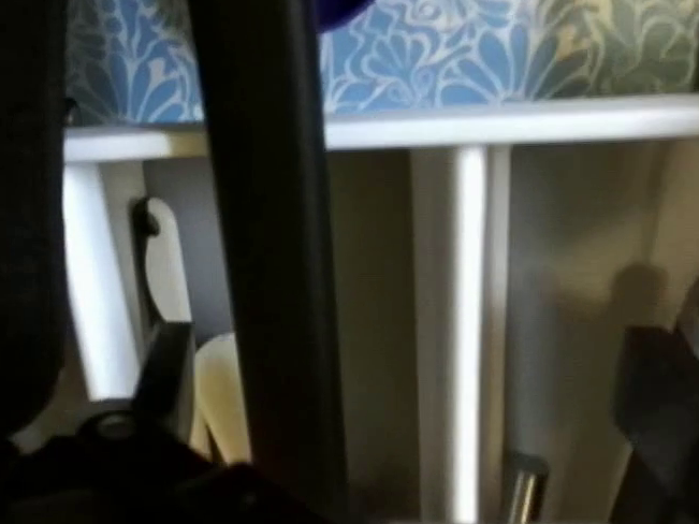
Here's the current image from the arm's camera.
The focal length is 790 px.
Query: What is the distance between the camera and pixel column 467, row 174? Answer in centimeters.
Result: 19.8 centimeters
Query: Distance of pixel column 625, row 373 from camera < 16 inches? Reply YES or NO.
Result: YES
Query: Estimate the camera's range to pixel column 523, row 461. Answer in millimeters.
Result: 262 millimeters
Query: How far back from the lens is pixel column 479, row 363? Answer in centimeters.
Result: 22.4 centimeters
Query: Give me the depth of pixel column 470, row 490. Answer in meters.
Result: 0.247 meters
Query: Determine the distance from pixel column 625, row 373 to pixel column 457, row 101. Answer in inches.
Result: 3.7 inches
